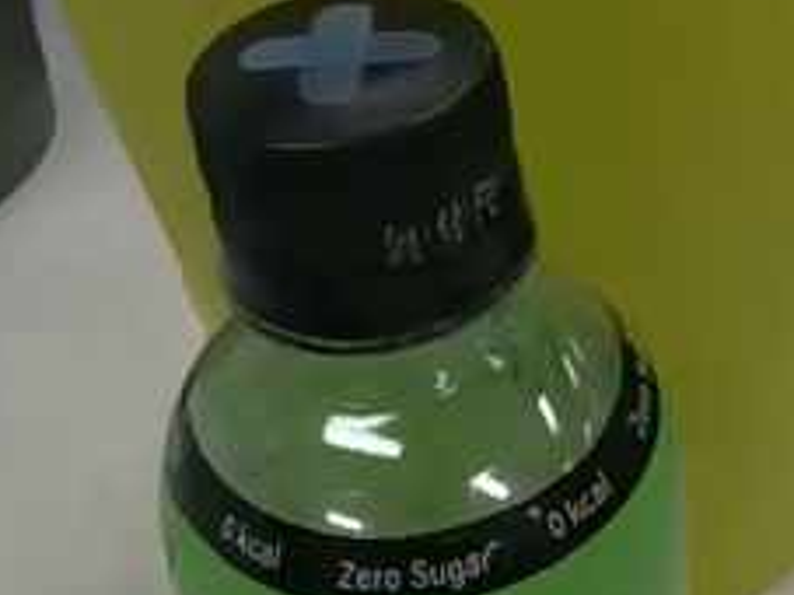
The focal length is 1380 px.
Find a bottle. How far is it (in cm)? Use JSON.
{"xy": [435, 551], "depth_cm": 13.8}
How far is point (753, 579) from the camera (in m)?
0.328
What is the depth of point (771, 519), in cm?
31.3
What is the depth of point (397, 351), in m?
0.134
